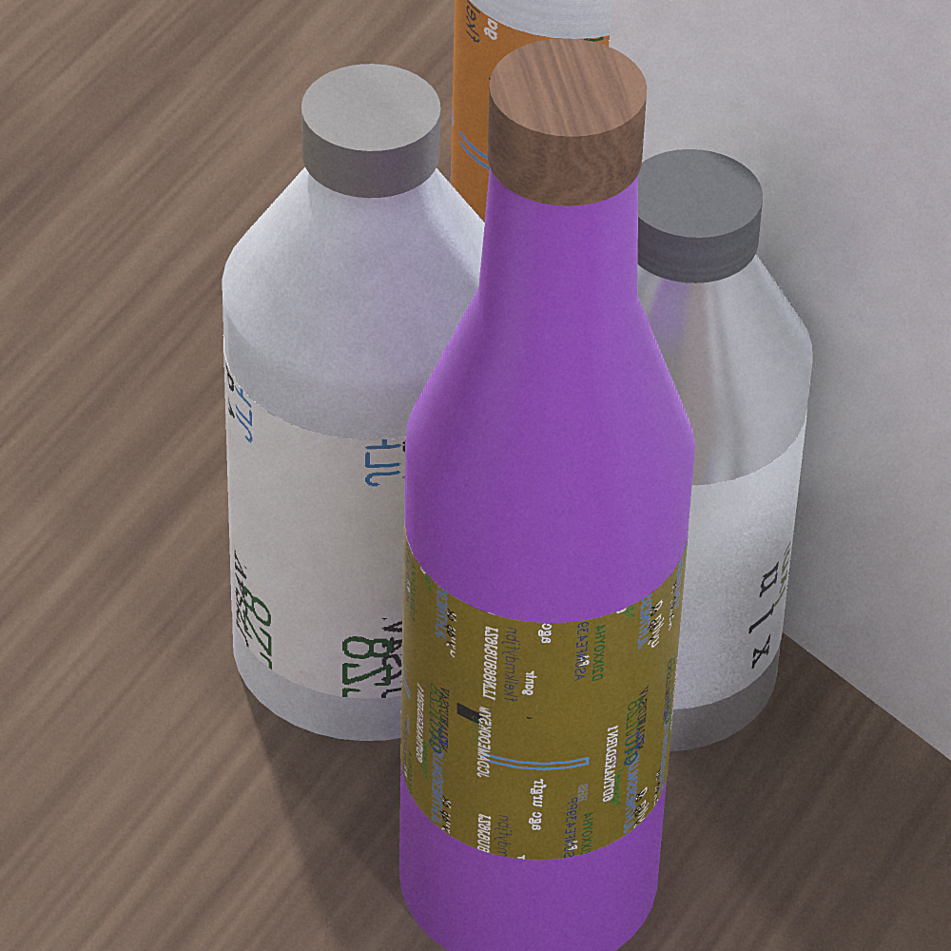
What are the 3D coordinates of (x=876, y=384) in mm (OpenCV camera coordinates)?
(91, -21, 870)

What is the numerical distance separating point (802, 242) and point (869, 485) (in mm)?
63

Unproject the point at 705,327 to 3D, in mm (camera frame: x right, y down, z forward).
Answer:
(50, -32, 839)

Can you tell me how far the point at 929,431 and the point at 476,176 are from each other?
0.179m

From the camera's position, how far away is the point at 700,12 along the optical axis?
0.855 m

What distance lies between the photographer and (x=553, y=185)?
0.727 meters

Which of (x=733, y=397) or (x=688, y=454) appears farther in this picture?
(x=733, y=397)

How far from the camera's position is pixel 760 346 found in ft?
2.778

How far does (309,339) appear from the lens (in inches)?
32.97

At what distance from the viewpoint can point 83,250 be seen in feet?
3.425

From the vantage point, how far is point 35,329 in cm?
102.1

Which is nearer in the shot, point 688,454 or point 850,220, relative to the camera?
point 688,454

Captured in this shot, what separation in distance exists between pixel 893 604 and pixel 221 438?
0.190 metres

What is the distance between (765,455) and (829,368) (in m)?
0.034

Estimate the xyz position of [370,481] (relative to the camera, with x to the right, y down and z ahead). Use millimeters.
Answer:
(-23, 1, 858)

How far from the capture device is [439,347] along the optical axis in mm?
839

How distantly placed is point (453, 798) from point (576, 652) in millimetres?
58

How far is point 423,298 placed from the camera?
2.742ft

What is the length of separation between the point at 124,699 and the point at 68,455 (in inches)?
3.43

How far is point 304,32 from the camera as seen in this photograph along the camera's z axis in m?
1.116
